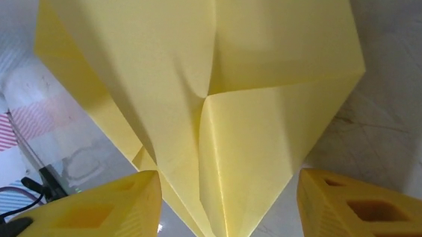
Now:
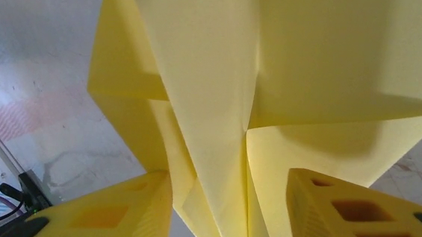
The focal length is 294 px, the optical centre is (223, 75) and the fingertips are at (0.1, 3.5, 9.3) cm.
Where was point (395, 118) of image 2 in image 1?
[325, 78]
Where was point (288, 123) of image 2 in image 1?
[243, 88]
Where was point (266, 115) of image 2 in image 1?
[224, 80]
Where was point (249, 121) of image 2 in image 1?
[208, 87]
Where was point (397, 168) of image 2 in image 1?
[341, 122]
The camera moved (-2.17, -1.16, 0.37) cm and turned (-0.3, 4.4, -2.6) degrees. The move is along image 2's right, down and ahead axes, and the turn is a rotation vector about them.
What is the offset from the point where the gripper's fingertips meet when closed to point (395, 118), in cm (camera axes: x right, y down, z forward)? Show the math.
Same point in image 1: (325, 78)
Lens distortion: small
Without the rotation = (325, 78) rotated by (0.3, -4.4, 2.6) degrees = (300, 80)
Disparity in x = 300 - 395 = -95 px
Pixels from centre = 300 - 223 = 77 px
Depth = (focal length × move right - pixels from centre × move ahead) / disparity = (294 × (-2.17) - 77 × 0.37) / (-95) = (-637.98 - 28.49) / (-95) = -666.47 / (-95) = 7.0 cm
Right of the camera = (x - centre x) × depth / focal length = (395 - 223) × 7.0 / 294 = 4.1 cm
Down from the camera = (y - centre y) × depth / focal length = (118 - 75) × 7.0 / 294 = 1.0 cm
From the fingertips = (right, down, depth) - fingertips = (4.1, 1.0, 7.0) - (0.1, 3.5, 9.3) = (4.0, -2.5, -2.3) cm
Between the fingers? no
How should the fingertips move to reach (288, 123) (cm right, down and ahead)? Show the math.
Same point in image 1: (243, 88)
Lens distortion: small
Without the rotation = (243, 88) rotated by (0.3, -4.4, 2.6) degrees = (220, 87)
Disparity in x = 220 - 288 = -68 px
Pixels from centre = 220 - 223 = -3 px
Depth = (focal length × move right - pixels from centre × move ahead) / disparity = (294 × (-2.17) - (-3) × 0.37) / (-68) = (-637.98 - (-1.11)) / (-68) = -636.87 / (-68) = 9.4 cm
Right of the camera = (x - centre x) × depth / focal length = (288 - 223) × 9.4 / 294 = 2.1 cm
Down from the camera = (y - centre y) × depth / focal length = (123 - 75) × 9.4 / 294 = 1.5 cm
From the fingertips = (right, down, depth) - fingertips = (2.1, 1.5, 9.4) - (0.1, 3.5, 9.3) = (2.0, -2.0, 0.1) cm
Between the fingers? maybe
